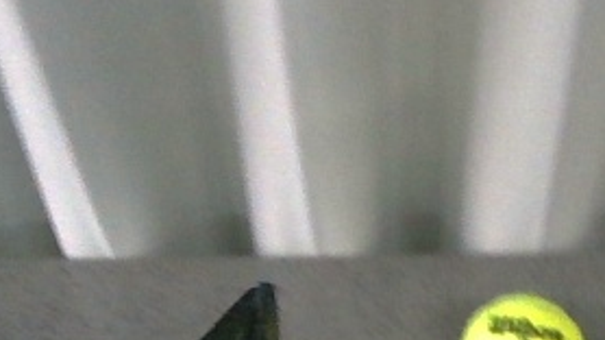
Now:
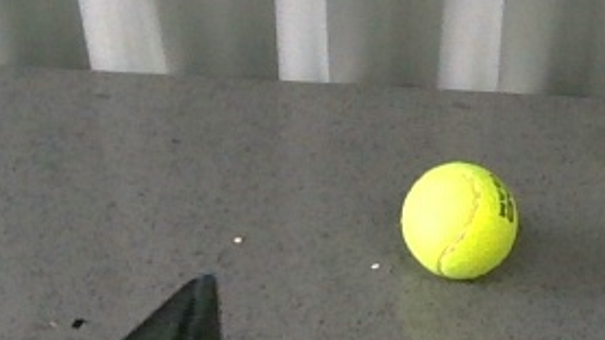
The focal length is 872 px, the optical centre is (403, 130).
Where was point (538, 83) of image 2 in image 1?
[367, 242]
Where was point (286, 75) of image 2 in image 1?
[61, 248]
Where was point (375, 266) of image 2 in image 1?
out of view
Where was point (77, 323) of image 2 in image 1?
out of view
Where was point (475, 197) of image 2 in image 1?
out of view
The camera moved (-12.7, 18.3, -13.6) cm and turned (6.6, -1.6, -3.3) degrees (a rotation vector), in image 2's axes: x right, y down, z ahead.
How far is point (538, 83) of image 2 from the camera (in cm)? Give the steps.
In image 1: (367, 242)
Lens distortion: small
Corrected for the turn = (367, 242) rotated by (-6.6, 1.6, 3.3) degrees = (381, 344)
Parallax in y = 344 - 83 = 261 px
Pixels from centre = 344 - 130 = 214 px
Depth = (focal length × move down - pixels from centre × move ahead) / parallax = (872 × 18.3 - 214 × (-13.6)) / 261 = (15957.6 - (-2910.4)) / 261 = 18868 / 261 = 72.3 cm
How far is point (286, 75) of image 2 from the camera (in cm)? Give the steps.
In image 1: (61, 248)
Lens distortion: small
Corrected for the turn = (61, 248) rotated by (-6.6, 1.6, 3.3) degrees = (73, 331)
Parallax in y = 331 - 75 = 256 px
Pixels from centre = 331 - 130 = 201 px
Depth = (focal length × move down - pixels from centre × move ahead) / parallax = (872 × 18.3 - 201 × (-13.6)) / 256 = (15957.6 - (-2733.6)) / 256 = 18691.2 / 256 = 73.0 cm
